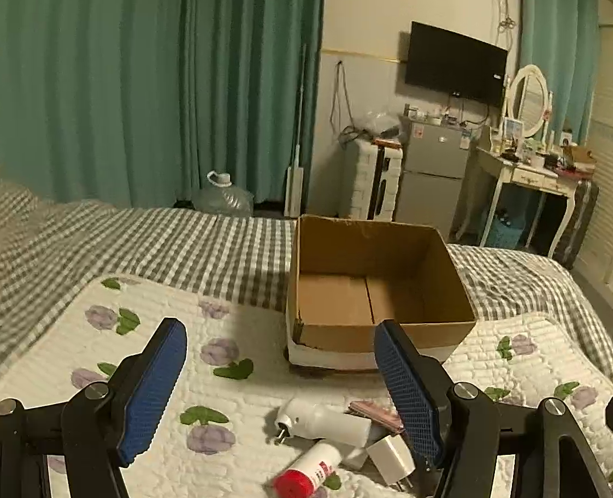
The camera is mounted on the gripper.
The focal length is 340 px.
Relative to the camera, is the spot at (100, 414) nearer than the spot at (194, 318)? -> Yes.
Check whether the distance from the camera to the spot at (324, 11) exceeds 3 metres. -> No.
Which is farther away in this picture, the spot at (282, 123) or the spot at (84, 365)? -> The spot at (282, 123).
